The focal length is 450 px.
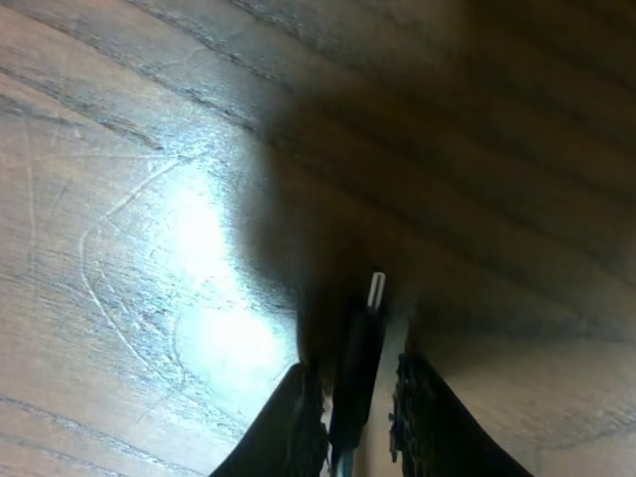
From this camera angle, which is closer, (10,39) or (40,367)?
(10,39)

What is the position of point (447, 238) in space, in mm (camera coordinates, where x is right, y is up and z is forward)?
(25, 0, 84)

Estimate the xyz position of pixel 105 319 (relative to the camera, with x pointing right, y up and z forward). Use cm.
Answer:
(-4.5, -1.7, 9.8)

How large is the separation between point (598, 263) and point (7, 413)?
13.9cm

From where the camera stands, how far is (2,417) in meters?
0.113

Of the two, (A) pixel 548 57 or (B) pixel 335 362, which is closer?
(A) pixel 548 57

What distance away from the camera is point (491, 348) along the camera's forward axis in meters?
0.095

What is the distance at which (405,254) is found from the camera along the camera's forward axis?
0.086 meters

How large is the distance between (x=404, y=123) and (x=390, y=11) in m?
0.017

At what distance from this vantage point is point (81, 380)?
0.106m

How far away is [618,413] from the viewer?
0.101 m

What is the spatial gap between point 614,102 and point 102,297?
10.4cm

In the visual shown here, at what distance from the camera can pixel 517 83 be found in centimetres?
7.1

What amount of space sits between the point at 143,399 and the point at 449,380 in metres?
0.072

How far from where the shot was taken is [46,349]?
0.103 meters

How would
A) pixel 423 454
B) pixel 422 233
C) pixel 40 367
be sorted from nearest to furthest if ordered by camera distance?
pixel 423 454 → pixel 422 233 → pixel 40 367

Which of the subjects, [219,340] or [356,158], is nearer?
[356,158]

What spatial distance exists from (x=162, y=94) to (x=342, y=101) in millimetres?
30

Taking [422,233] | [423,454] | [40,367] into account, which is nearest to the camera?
[423,454]

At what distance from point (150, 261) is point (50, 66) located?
1.49 inches

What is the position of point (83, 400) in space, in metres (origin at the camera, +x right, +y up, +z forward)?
(-0.056, -0.039, 0.109)

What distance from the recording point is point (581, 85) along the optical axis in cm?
7.0

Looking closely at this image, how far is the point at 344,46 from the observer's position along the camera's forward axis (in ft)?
0.231
